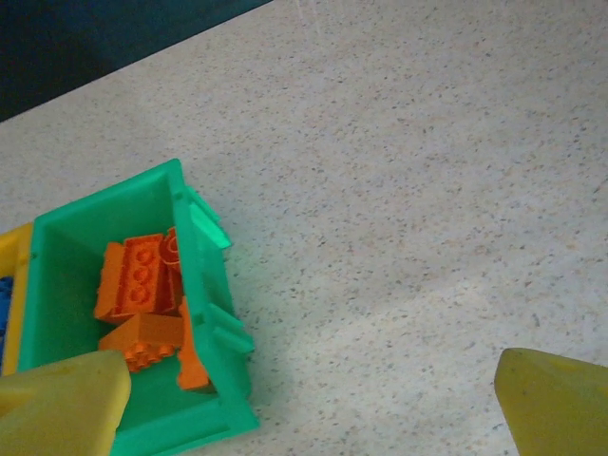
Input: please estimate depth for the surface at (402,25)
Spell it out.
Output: Thirty-nine centimetres
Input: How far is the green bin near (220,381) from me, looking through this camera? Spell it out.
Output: Twenty centimetres
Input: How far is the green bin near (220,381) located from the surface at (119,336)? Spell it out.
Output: Nine centimetres
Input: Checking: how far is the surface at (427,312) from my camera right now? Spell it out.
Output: Twenty-five centimetres
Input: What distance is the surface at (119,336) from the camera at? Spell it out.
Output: Twenty-five centimetres
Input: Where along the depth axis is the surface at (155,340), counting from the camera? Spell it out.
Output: Twenty-three centimetres
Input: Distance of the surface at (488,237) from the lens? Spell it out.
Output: Twenty-six centimetres
